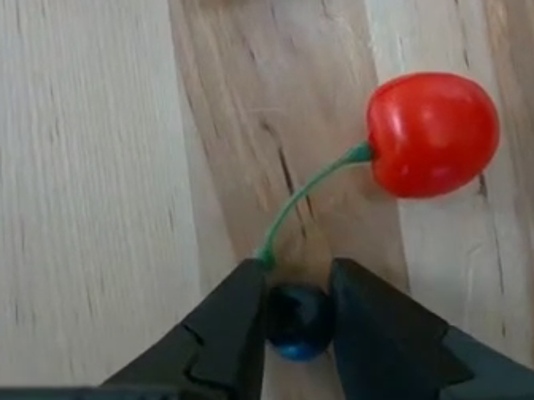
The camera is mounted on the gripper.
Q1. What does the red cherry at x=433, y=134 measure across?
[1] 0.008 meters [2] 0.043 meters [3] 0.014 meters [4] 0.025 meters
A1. 4

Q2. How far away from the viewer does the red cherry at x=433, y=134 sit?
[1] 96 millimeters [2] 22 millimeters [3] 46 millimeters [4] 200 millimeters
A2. 1

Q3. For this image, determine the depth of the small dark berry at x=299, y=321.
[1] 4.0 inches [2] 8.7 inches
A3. 1

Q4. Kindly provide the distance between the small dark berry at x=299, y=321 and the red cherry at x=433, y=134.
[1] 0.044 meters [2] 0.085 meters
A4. 1

